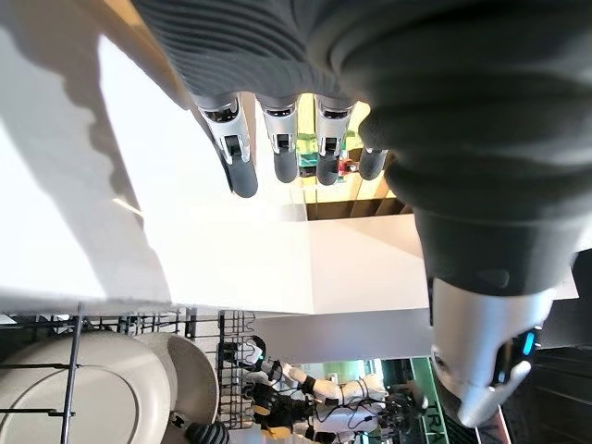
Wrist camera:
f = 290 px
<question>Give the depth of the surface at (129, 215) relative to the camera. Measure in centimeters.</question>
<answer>I'd estimate 12.0 cm.</answer>
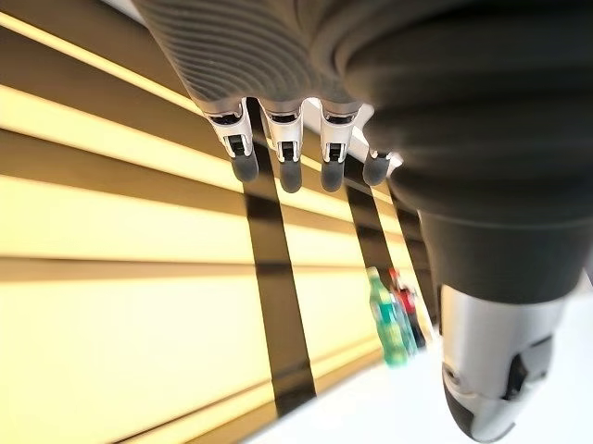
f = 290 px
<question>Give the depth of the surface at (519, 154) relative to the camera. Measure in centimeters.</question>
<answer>I'd estimate 6.3 cm.</answer>
